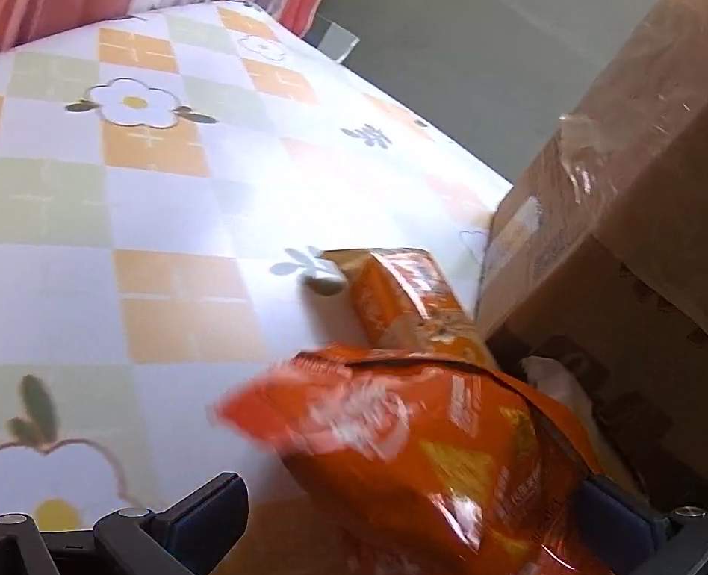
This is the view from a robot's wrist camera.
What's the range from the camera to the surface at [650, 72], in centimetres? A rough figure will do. 23
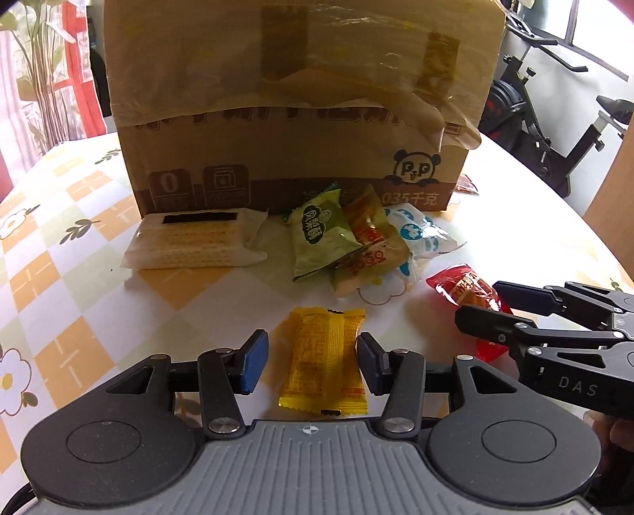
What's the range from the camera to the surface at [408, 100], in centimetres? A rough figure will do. 15
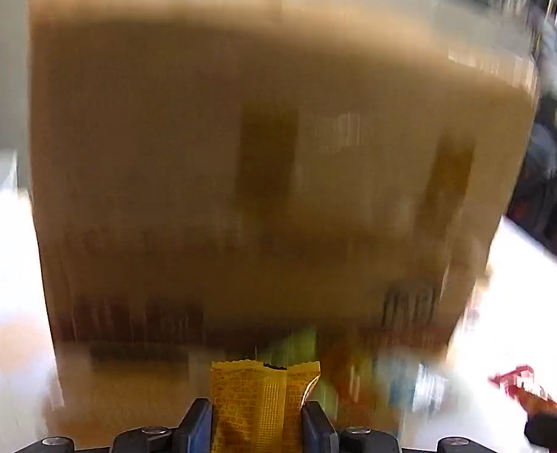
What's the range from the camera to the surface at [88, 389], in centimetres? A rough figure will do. 22
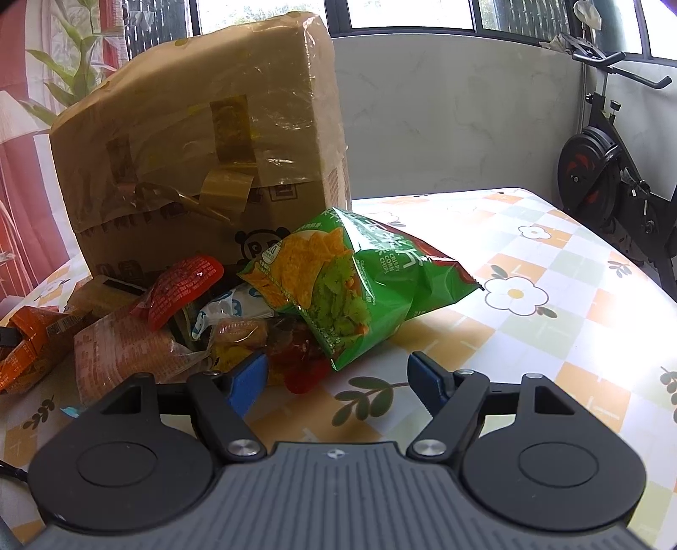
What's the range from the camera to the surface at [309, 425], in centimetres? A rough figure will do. 16
